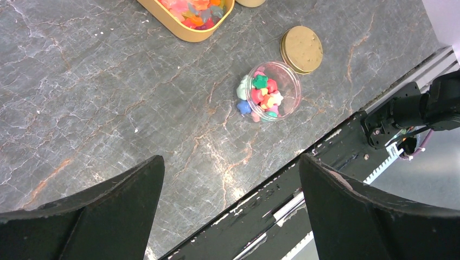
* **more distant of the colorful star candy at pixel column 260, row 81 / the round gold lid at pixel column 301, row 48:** The round gold lid.
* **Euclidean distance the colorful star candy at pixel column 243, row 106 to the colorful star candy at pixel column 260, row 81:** 4.4 centimeters.
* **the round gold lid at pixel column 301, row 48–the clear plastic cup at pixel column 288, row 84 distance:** 7.5 centimeters.
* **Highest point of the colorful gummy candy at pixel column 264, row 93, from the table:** 3.6 centimeters.
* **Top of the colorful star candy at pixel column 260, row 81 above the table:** 3.7 centimeters.
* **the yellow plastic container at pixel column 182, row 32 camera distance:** 31.0 centimeters.
